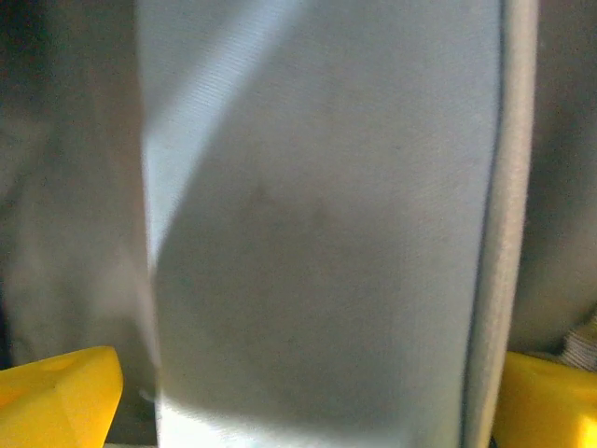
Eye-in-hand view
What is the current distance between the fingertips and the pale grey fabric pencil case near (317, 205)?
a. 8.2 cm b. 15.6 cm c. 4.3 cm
c
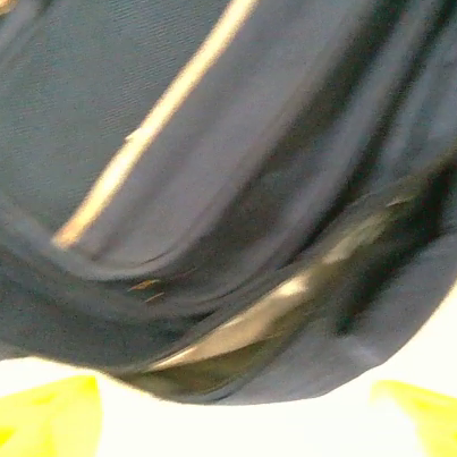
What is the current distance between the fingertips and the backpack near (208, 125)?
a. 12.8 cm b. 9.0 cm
a
